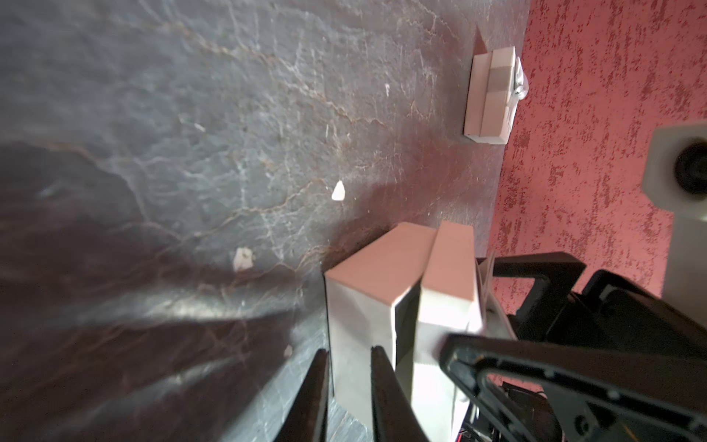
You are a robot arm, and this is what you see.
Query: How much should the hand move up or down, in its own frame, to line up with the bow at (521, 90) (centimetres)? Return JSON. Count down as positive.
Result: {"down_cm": -8.4}
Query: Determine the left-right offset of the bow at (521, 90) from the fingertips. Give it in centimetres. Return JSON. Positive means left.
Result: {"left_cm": -17.4}
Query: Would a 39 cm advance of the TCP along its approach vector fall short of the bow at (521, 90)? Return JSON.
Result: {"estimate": false}
